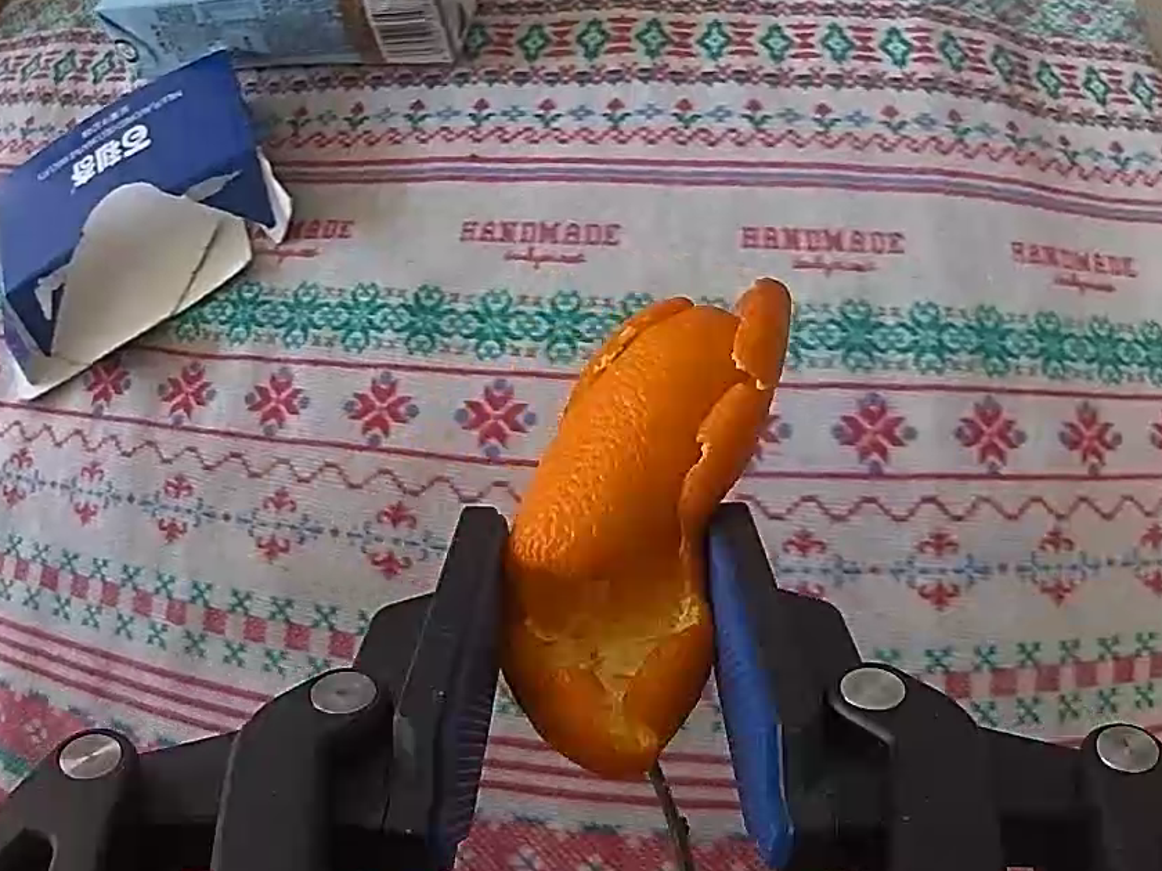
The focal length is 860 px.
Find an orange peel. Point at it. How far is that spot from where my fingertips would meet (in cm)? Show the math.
Where the fingertips would meet: pixel (614, 550), depth: about 12.9 cm
Orange peel: pixel (605, 586), depth: about 10.8 cm
Forward = object depth - fingertip depth = 10.8 - 12.9 = -2.1 cm
Right of the fingertips: about -0.1 cm
Down from the fingertips: about -0.1 cm
Total distance = sqrt(forward^2 + right^2 + down^2) = sqrt((-2.1)^2 + (-0.1)^2 + (-0.1)^2) = 2.1 cm
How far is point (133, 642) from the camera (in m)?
0.175
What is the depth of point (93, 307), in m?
0.205
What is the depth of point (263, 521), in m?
0.187
